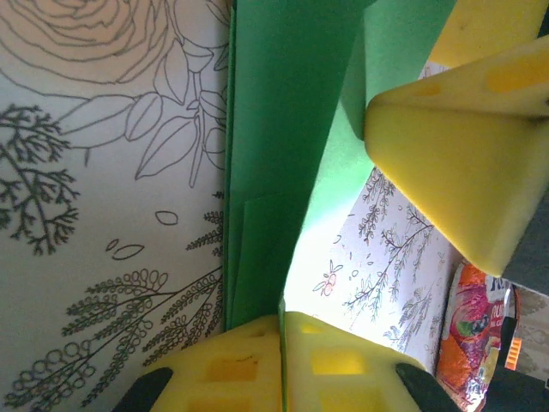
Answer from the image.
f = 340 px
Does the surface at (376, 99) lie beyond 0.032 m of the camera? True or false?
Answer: True.
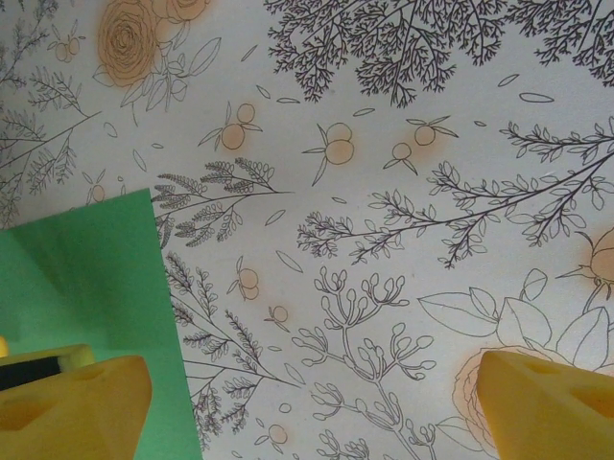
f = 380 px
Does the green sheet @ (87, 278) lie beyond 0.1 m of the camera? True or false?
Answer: True.
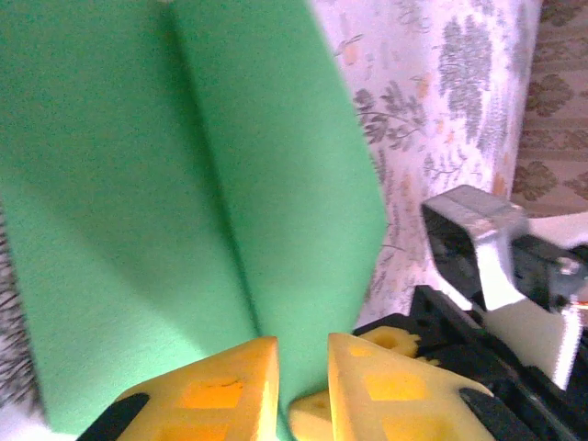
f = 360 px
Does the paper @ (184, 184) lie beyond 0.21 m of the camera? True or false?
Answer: False.
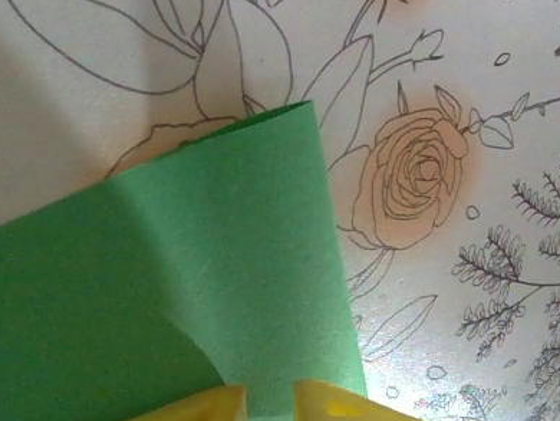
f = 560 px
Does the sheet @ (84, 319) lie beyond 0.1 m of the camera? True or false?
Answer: False.
